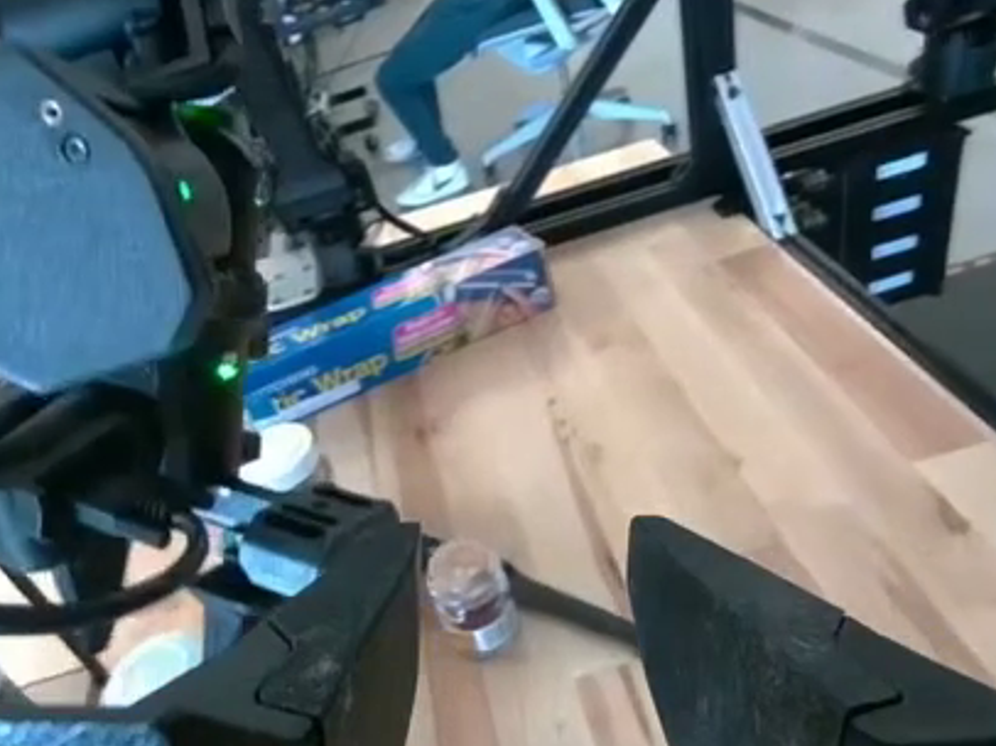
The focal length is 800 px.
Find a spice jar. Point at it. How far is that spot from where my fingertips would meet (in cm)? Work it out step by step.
Where the fingertips would meet: at (518, 555), depth ≈ 11.0 cm
Spice jar: at (469, 582), depth ≈ 39.2 cm
Forward = object depth − fingertip depth = 39.2 − 11.0 = 28.2 cm
Right of the fingertips ≈ 0.2 cm
Down from the fingertips ≈ 6.3 cm
Total distance = √(forward² + right² + down²) = √(28.2² + 0.2² + 6.3²) = 28.9 cm
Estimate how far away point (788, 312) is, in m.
0.585
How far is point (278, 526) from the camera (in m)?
0.260
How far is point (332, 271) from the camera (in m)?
0.743
